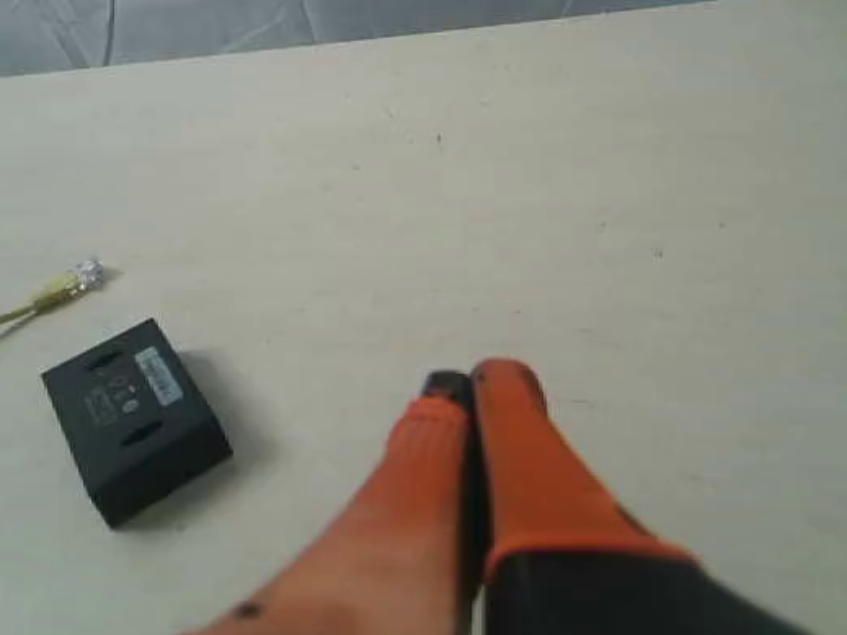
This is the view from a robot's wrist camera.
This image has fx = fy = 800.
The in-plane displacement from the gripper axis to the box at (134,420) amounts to 13.4 centimeters left and 12.0 centimeters down.
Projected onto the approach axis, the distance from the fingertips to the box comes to 18.0 centimeters.
